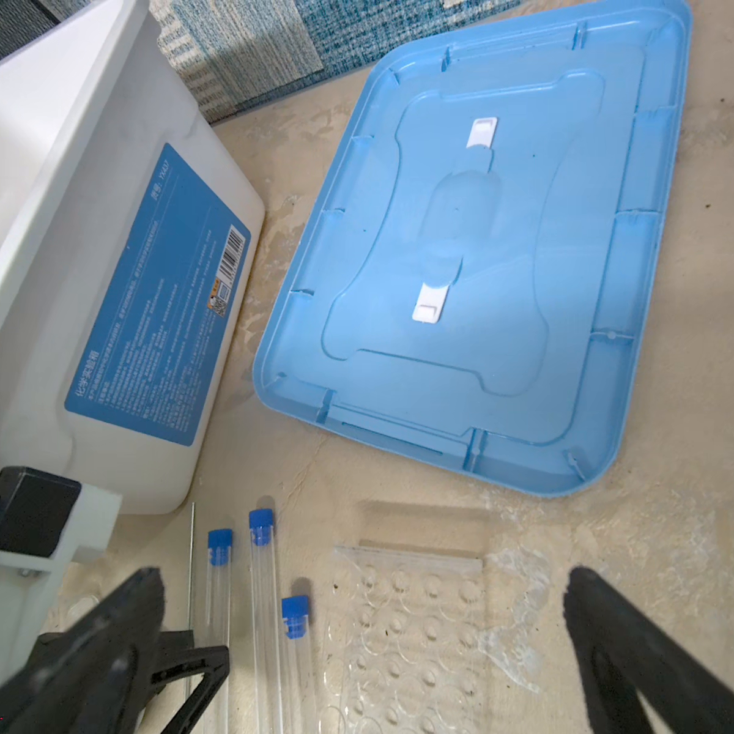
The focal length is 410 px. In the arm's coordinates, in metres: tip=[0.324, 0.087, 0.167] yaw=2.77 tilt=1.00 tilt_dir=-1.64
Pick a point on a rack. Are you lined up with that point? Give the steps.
Rack: at (419, 622)
Going straight down, the gripper lands at: (481, 589)
Error right in the picture ≈ -0.035 m
Error up in the picture ≈ -0.016 m
Picture right, in the arm's axes = (cos(yaw), sin(yaw)) = (cos(2.77), sin(2.77)) = (-0.932, 0.363)
Picture up, in the arm's axes = (-sin(yaw), cos(yaw)) = (-0.363, -0.932)
Move = error right * picture right + error up * picture up = -0.035 * (-0.932, 0.363) + (-0.016) * (-0.363, -0.932) = (0.038, 0.002) m
New position = tip + move = (0.324, 0.087) + (0.038, 0.002) = (0.362, 0.089) m
Distance to move = sqrt(0.038^2 + 0.002^2) = 0.038 m
Lined up (within 0.02 m)? 0.038 >= 0.02, so no
